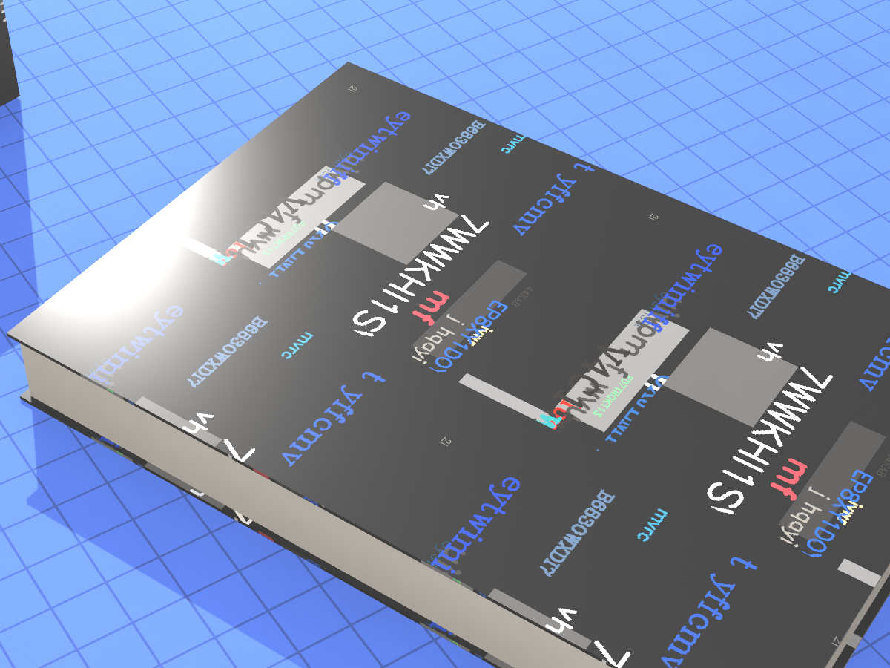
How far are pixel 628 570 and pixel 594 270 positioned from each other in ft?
0.293

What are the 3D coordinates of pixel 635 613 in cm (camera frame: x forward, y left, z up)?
(33.8, -3.7, -5.4)

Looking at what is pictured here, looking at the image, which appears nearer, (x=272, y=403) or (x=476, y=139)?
(x=272, y=403)

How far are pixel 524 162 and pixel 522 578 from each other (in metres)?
0.132

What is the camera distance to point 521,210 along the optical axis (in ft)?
1.395

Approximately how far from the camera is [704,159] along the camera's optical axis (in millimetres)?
476

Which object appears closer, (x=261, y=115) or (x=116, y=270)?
(x=116, y=270)

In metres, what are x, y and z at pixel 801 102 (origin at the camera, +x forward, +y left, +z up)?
(0.496, -0.101, 0.066)

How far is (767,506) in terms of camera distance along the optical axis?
14.10 inches

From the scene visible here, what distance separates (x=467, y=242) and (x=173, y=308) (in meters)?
0.072

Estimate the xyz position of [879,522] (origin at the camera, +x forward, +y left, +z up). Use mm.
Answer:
(356, -89, -38)

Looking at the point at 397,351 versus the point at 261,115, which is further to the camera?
the point at 261,115

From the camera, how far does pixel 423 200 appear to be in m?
0.427

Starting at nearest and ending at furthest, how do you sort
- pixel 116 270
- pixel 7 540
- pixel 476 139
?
1. pixel 7 540
2. pixel 116 270
3. pixel 476 139

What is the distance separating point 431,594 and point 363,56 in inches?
8.05

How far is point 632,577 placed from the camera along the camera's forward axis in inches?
13.55

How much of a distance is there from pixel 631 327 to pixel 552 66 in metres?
0.134

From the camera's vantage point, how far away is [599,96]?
0.496 meters

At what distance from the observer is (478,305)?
1.313ft

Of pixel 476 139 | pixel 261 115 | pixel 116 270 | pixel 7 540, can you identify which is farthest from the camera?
pixel 261 115

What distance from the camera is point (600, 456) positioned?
367mm

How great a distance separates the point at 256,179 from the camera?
431 mm

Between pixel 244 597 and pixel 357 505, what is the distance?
33 millimetres
